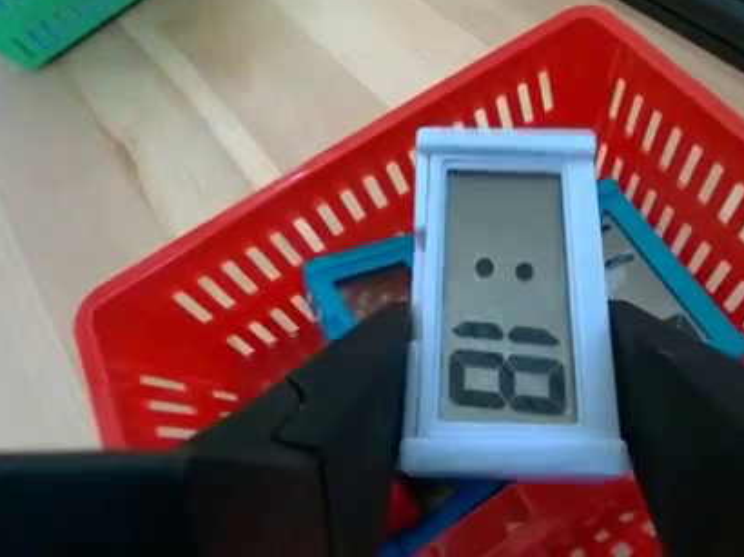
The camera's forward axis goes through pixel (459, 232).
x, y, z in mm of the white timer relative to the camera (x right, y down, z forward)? (9, 15, 102)
